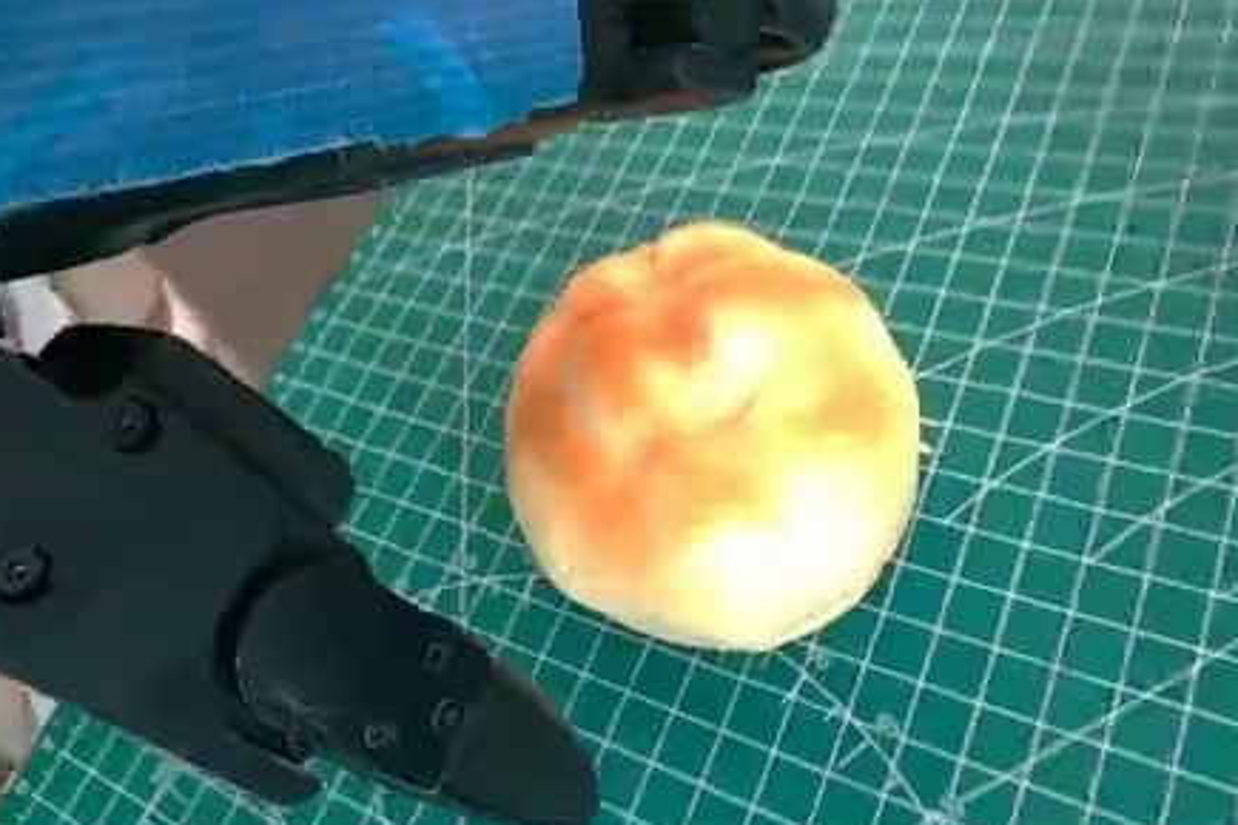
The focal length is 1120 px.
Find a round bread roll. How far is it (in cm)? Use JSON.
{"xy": [718, 433], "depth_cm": 18.0}
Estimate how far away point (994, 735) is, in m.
0.181
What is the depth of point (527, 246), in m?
0.282
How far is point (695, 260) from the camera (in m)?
0.204
